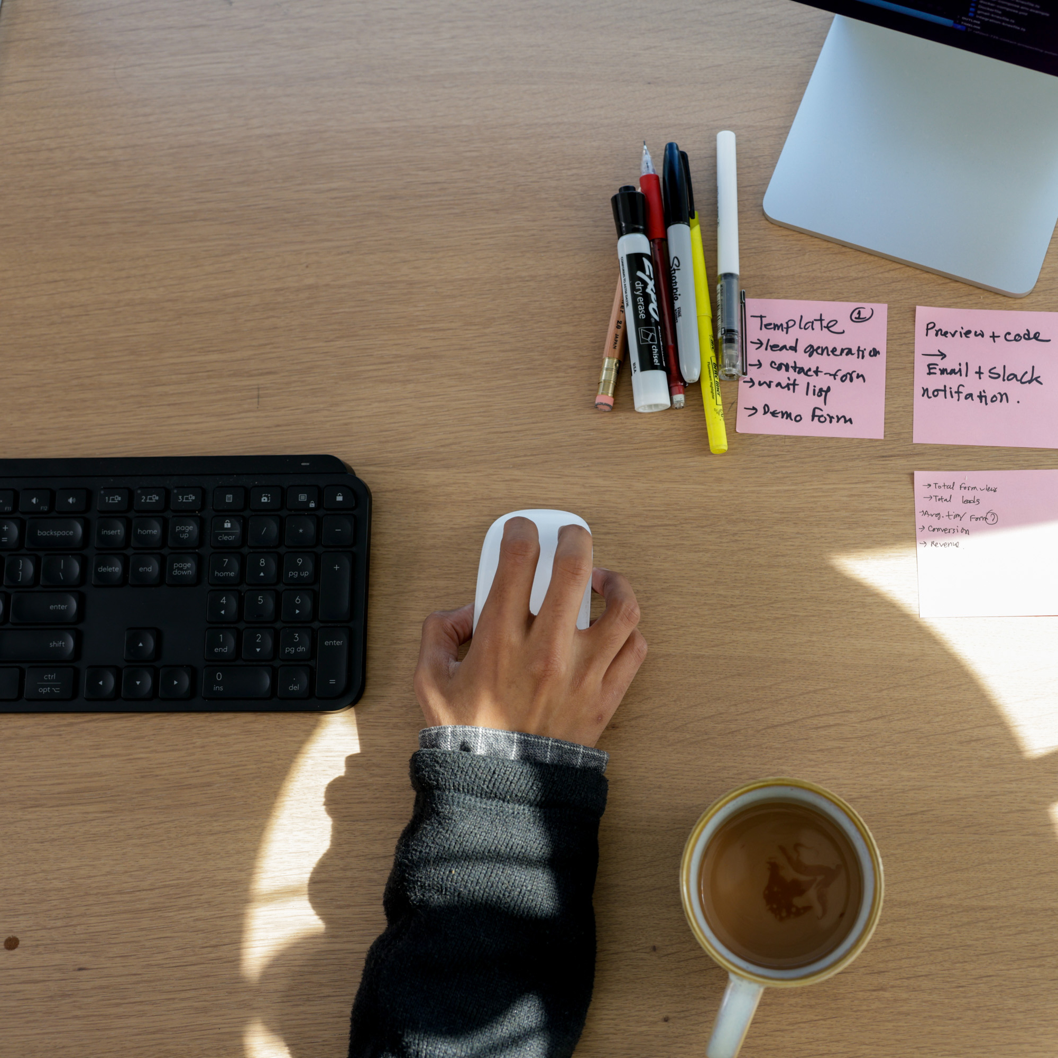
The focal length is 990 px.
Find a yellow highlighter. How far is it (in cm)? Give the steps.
Position in the image: (705, 328)
Endpoints: (683, 150), (717, 455)
Apparent size = √((717 − 683)² + (455 − 150)²) = 307 px
True size ≈ 16.5 cm
Distance from the camera = focal length × true size ÷ apparent size = 990 × 16.5 ÷ 307 = 53.2 cm
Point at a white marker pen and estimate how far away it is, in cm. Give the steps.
Position in the image: (727, 261)
Endpoints: (725, 132), (729, 380)
Apparent size = √((729 − 725)² + (380 − 132)²) = 248 px
True size ≈ 13.5 cm
Distance from the camera = focal length × true size ÷ apparent size = 990 × 13.5 ÷ 248 = 53.9 cm
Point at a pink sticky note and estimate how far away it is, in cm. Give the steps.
Position in the image: (813, 368)
Endpoints: (748, 370), (884, 367)
Apparent size = √((884 − 748)² + (370 − 367)²) = 136 px
True size ≈ 7.5 cm
Distance from the camera = focal length × true size ÷ apparent size = 990 × 7.5 ÷ 136 = 54.6 cm
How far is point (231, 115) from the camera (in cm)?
59.0
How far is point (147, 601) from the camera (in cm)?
51.5
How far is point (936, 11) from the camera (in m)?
0.479
